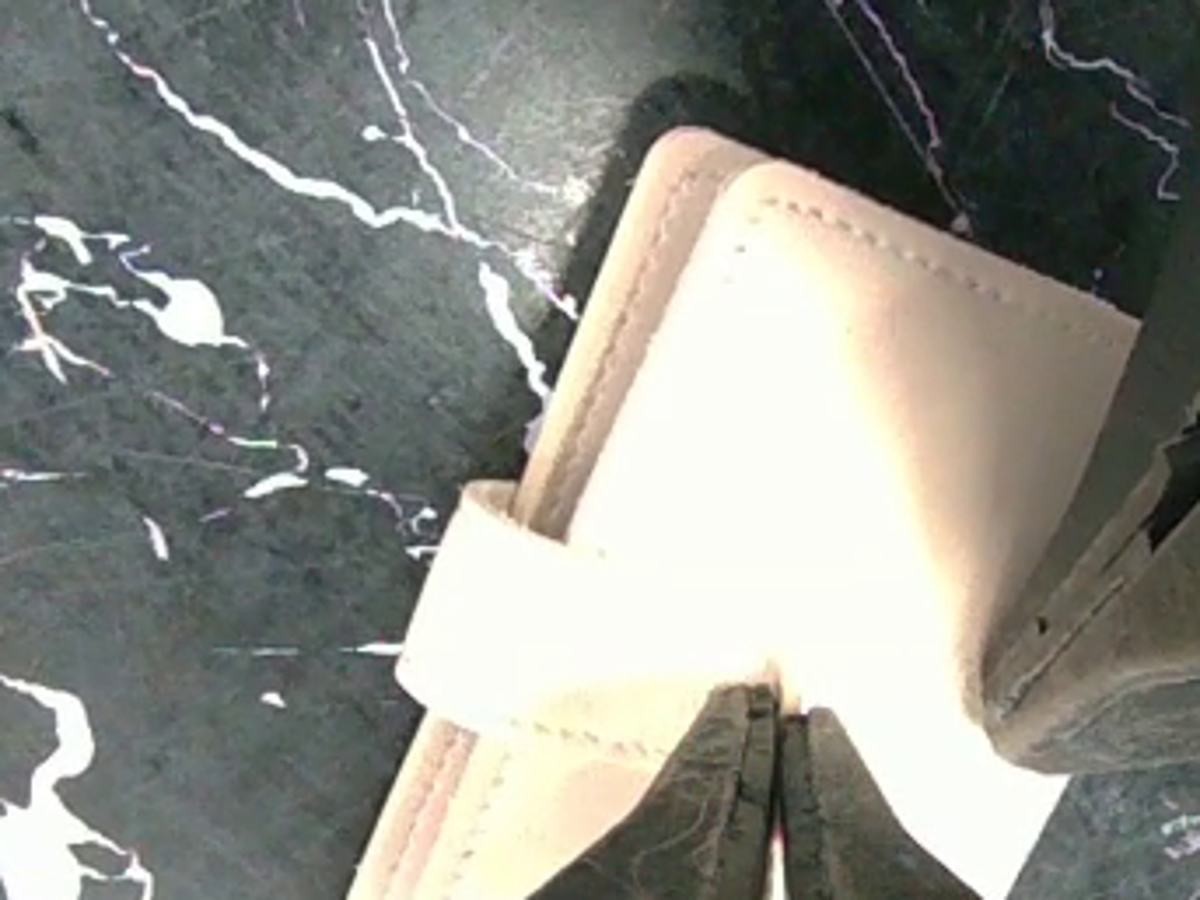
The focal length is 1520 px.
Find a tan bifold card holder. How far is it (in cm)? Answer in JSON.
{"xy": [778, 513], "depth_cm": 15.4}
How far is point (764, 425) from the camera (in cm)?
15.0
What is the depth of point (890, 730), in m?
0.17
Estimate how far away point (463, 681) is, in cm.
15.0
